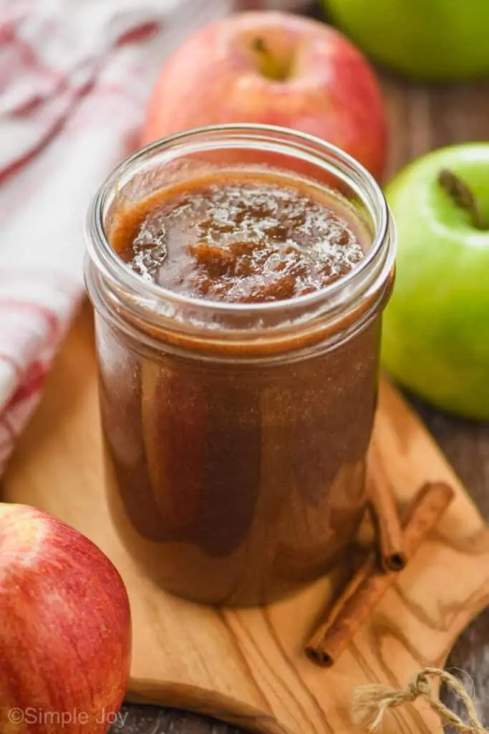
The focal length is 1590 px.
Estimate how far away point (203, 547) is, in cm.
39.6
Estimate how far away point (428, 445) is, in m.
0.456
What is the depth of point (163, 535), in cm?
40.0
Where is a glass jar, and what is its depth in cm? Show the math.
Location: (236, 389)
Opposite edges: (233, 602), (240, 125)
Size in pixels = sqrt((240 - 233)^2 + (602 - 125)^2) = 477 px
Real size: about 11.4 cm
Distance = focal length * real size / size in pixels = 1590 * 11.4 / 477 = 38.0 cm
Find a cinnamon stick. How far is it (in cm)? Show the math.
Location: (375, 578)
Opposite edges: (313, 661), (446, 485)
Size in pixels = sqrt((446 - 313)^2 + (661 - 485)^2) = 221 px
Real size: about 5.7 cm
Distance = focal length * real size / size in pixels = 1590 * 5.7 / 221 = 41.0 cm
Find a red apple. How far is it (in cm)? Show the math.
Location: (273, 83)
Opposite edges: (162, 69), (380, 98)
Size in pixels = sqrt((380 - 162)^2 + (98 - 69)^2) = 220 px
Real size: about 7.0 cm
Distance = focal length * real size / size in pixels = 1590 * 7.0 / 220 = 50.6 cm
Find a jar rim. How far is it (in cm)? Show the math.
Location: (218, 141)
Opposite edges: (86, 229), (384, 198)
Size in pixels = sqrt((384 - 86)^2 + (229 - 198)^2) = 300 px
Real size: about 7.3 cm
Distance = focal length * real size / size in pixels = 1590 * 7.3 / 300 = 38.7 cm
